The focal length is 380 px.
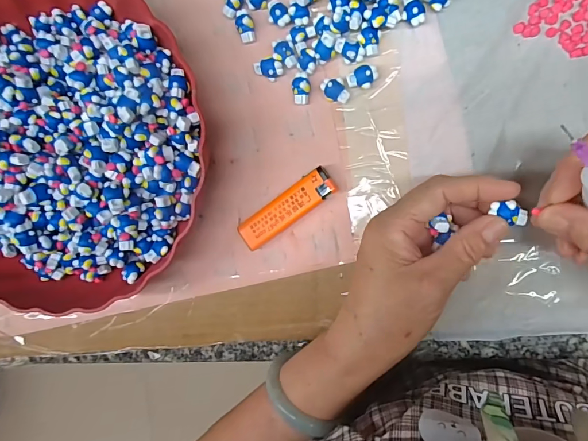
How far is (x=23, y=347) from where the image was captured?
0.380 meters

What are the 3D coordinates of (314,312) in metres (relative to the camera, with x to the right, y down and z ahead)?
(0.017, 0.071, 0.294)

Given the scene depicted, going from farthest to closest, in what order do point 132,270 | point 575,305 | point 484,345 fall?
point 132,270 → point 484,345 → point 575,305

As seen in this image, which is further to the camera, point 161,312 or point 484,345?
point 161,312

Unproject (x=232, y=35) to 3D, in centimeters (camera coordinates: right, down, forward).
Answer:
(-4.5, -14.1, 29.6)

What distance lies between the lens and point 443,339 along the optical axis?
0.271 m

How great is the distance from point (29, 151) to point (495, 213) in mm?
328

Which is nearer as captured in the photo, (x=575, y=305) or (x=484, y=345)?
(x=575, y=305)

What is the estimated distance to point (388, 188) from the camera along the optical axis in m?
0.269

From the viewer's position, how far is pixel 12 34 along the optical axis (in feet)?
1.070

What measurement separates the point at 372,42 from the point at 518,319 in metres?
0.219

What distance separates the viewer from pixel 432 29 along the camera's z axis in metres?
0.256

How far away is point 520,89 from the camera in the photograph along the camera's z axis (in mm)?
241

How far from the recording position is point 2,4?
0.314 m

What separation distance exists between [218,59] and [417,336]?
0.810 feet

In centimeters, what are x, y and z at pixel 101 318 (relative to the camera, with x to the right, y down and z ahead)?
(-16.7, 8.6, 35.8)

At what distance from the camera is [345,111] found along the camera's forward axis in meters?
0.278

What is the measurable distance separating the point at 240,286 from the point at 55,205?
0.151 metres

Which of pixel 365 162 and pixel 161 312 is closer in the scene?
pixel 365 162

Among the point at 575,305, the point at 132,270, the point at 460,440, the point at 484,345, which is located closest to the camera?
the point at 460,440

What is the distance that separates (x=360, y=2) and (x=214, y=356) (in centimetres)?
29.8

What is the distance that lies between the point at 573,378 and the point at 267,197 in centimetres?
27.8

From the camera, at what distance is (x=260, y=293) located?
1.002 ft
